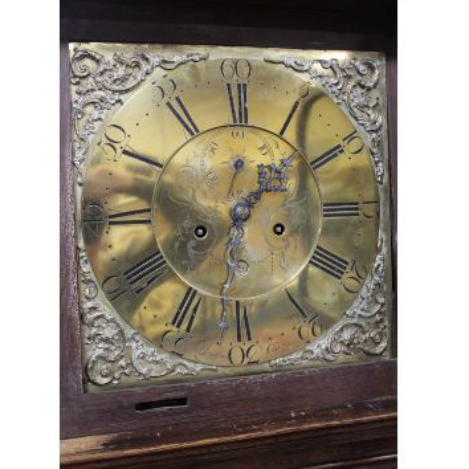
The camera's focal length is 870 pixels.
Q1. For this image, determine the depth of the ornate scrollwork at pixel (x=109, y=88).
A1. 32.3in.

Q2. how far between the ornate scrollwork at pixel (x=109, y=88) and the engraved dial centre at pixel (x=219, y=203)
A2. 6.0in.

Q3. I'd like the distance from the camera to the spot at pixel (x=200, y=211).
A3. 33.2in.

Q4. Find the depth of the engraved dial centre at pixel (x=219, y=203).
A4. 33.4in.

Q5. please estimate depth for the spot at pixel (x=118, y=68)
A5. 32.4in.

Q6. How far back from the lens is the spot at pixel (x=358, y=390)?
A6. 34.4in.

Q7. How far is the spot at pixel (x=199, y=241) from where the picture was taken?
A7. 33.1in.

